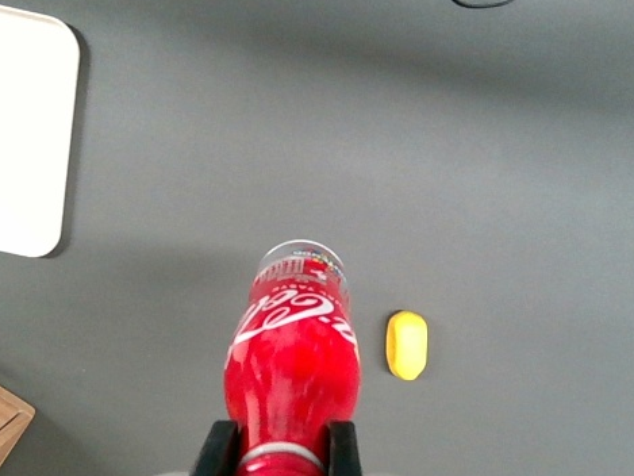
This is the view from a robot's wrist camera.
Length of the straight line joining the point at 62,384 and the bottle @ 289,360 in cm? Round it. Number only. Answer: 59
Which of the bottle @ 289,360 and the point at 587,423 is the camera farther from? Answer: point at 587,423
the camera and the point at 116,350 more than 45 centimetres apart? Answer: yep
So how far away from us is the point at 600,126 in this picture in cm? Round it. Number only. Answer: 59
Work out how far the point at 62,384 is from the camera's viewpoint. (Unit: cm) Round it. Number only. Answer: 64
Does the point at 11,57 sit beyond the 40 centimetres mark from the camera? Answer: yep
